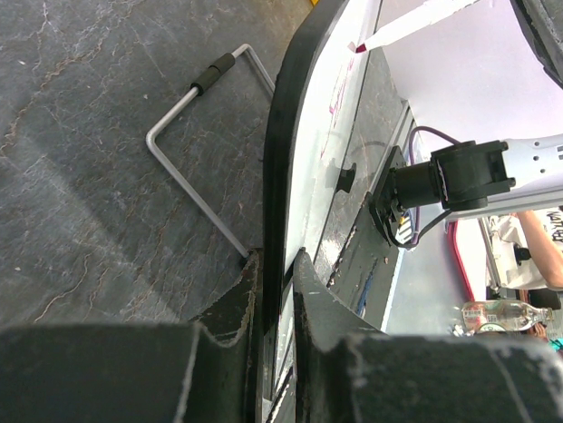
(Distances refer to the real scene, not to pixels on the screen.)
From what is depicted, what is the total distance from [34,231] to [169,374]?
15.3 centimetres

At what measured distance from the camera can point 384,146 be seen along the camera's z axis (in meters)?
0.576

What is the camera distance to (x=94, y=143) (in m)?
0.181

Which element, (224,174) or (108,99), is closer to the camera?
(108,99)

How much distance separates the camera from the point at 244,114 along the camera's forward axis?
0.286 meters

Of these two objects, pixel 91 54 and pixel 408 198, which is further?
pixel 408 198

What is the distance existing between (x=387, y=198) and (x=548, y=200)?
1.463 ft

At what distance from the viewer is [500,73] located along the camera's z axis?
65.8 cm

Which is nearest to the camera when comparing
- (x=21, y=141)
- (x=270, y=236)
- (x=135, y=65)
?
(x=270, y=236)

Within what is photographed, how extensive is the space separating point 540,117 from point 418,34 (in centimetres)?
29.1

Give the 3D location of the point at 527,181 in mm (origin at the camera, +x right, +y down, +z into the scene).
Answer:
(303, -37, 432)

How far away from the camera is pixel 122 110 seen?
197mm

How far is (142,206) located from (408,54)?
0.657 meters

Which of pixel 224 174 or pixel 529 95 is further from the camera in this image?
pixel 529 95

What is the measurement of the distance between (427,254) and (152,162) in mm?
577

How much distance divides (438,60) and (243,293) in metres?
0.725

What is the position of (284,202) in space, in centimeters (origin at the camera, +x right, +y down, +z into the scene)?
(0.1, -0.2, 9.0)

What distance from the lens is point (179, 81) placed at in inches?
9.29

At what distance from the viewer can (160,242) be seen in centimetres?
20.2

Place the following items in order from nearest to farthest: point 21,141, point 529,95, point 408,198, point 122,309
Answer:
point 21,141 → point 122,309 → point 408,198 → point 529,95

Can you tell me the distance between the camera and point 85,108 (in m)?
0.181

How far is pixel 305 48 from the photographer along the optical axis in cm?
8.4

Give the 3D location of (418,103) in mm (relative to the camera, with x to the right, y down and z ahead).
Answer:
(290, -228, 750)
